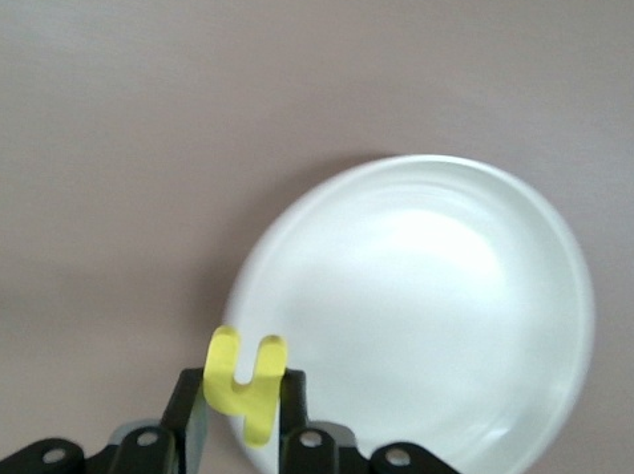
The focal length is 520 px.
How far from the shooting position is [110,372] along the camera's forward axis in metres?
0.26

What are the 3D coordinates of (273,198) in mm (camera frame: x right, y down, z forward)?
(-23, -20, 265)

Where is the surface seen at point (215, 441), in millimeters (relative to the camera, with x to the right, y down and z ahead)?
(-55, 111, 280)

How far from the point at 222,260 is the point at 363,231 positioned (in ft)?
0.25

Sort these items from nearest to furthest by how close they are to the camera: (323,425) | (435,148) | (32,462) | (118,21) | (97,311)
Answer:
1. (32,462)
2. (323,425)
3. (118,21)
4. (97,311)
5. (435,148)

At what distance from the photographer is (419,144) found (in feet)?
0.92

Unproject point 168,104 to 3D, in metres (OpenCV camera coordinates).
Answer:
(-0.073, -0.065, 0.244)

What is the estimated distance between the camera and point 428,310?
29.1 centimetres

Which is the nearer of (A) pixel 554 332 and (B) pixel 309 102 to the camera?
(B) pixel 309 102

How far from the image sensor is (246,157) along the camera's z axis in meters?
0.26

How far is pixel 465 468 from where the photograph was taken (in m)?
0.30

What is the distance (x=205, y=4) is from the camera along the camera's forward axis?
240 mm

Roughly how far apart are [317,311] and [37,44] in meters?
0.19

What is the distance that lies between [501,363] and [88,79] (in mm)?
270

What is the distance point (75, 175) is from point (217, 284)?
0.291 feet

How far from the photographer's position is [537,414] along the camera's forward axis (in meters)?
0.30

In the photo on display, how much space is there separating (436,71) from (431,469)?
217mm

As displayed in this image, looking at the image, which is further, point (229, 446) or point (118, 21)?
point (229, 446)

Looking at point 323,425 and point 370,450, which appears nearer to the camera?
point 323,425

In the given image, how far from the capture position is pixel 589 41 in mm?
293

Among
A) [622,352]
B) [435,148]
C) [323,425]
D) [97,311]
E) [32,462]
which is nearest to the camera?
[32,462]

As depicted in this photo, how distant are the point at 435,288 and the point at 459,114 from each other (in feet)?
0.31

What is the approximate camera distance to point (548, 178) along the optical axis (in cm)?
30.1
